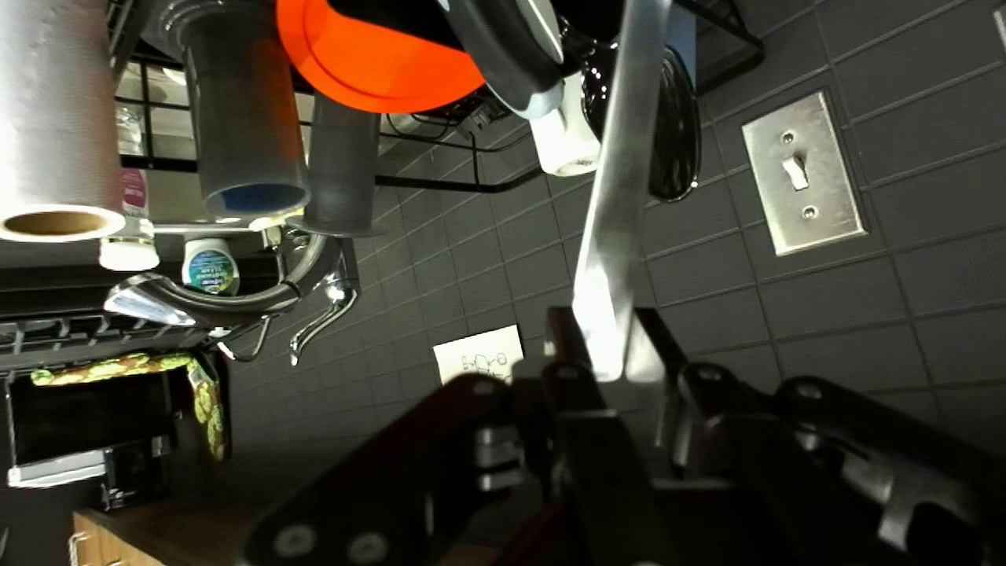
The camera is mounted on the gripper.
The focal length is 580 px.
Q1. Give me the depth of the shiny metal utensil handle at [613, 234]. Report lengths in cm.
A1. 15.6 cm.

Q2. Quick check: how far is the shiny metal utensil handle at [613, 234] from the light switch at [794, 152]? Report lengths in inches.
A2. 14.2 in.

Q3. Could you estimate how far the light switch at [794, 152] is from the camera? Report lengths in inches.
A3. 17.6 in.

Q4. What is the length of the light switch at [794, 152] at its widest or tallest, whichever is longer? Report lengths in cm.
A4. 11.1 cm.

